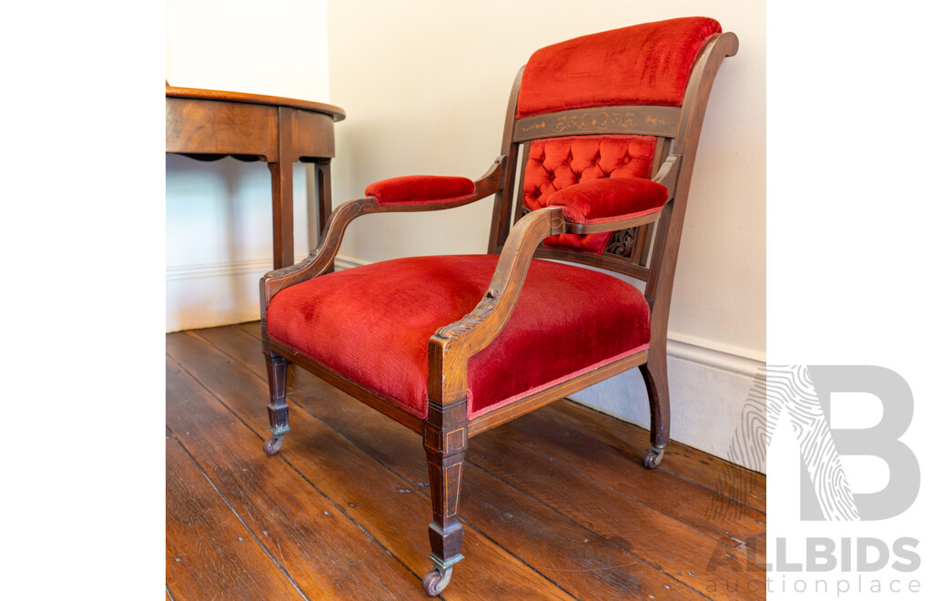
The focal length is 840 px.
<question>Estimate the camera's range to the carved wooden arm seen at <501, 296>. Report lengths in feet. Roughly is fine.</question>
<answer>5 ft</answer>
<question>I'm trying to tell which is farther from the camera, the chair arm support seen at <350, 214> or the red velvet seat cushion seen at <437, 297>.
A. the chair arm support B. the red velvet seat cushion</question>
<answer>A</answer>
